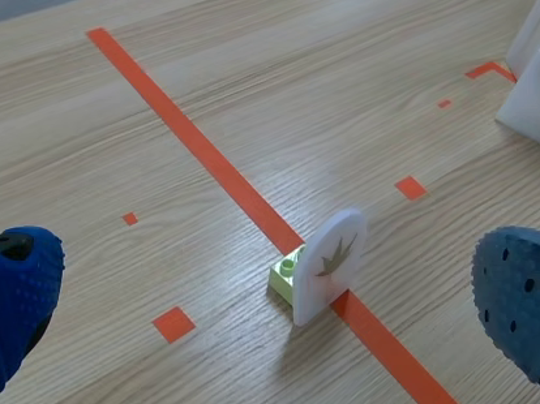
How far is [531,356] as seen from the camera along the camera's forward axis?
0.10 meters

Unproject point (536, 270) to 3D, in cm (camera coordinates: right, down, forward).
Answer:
(4.9, 1.3, 9.7)

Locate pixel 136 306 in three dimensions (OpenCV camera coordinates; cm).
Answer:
(-8.6, 6.7, 32.1)

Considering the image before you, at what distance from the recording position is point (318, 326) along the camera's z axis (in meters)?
0.33

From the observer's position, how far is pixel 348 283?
1.127ft

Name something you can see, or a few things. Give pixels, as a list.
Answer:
- little green brick [288, 278]

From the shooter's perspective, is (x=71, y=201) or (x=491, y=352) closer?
(x=491, y=352)

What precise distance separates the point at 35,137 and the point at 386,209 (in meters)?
0.29

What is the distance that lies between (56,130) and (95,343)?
0.20m

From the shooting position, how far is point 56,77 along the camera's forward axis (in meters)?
0.46

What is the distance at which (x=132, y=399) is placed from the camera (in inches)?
11.10

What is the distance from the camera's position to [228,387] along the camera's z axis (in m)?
0.29

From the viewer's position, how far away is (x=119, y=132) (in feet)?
1.39

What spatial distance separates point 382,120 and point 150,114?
20.4 cm

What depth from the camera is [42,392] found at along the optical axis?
0.28 m

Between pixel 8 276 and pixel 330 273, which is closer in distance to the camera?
pixel 8 276

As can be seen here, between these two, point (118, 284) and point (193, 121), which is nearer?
point (118, 284)
